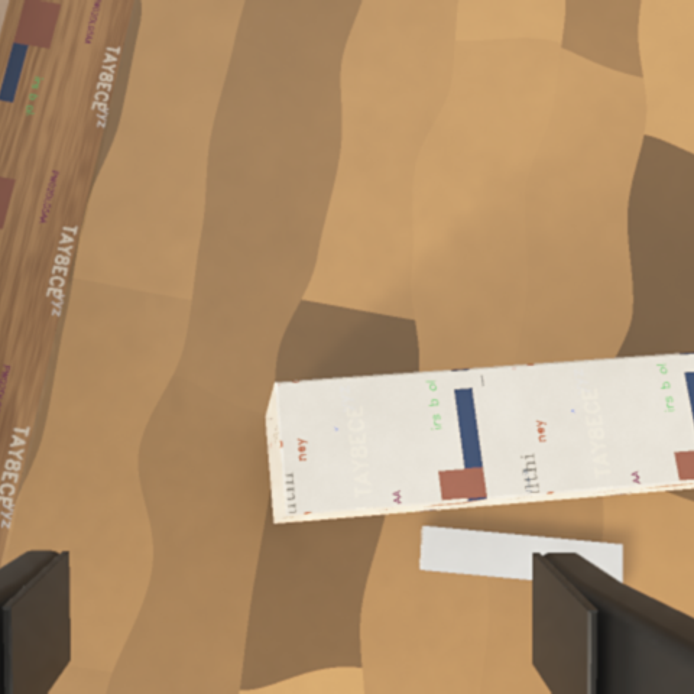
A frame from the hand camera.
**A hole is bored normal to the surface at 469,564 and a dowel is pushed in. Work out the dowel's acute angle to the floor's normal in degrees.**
0°

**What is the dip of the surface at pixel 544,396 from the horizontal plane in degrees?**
0°

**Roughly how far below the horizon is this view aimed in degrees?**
75°

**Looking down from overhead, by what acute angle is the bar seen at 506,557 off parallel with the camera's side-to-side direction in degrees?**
4°

